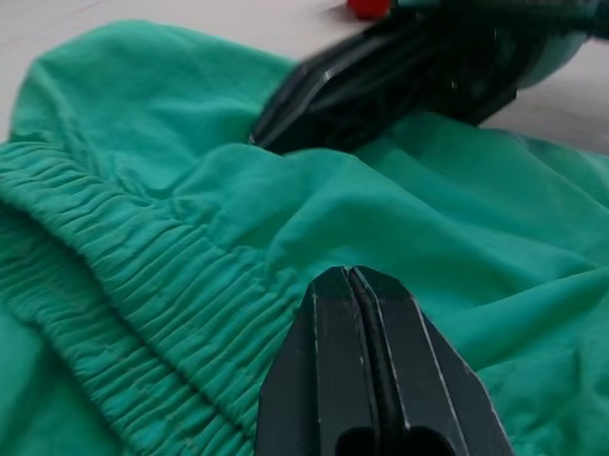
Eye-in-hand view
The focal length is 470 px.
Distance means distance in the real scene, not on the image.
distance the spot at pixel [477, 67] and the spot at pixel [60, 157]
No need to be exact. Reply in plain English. The spot at pixel [60, 157] lies at a distance from the spot at pixel [477, 67] of about 135 mm.
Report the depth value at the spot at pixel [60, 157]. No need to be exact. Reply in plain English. The camera sees the spot at pixel [60, 157] at a depth of 116 mm.
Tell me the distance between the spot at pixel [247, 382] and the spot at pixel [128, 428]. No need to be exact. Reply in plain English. In the real scene, the spot at pixel [247, 382] and the spot at pixel [128, 428] are separated by 22 mm, point to point.
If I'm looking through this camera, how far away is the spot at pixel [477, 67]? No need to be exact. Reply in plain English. In this image, the depth of the spot at pixel [477, 67] is roughly 163 mm.
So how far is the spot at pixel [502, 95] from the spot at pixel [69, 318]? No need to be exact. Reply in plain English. The Euclidean distance from the spot at pixel [502, 95] to the spot at pixel [69, 318] measures 157 mm.
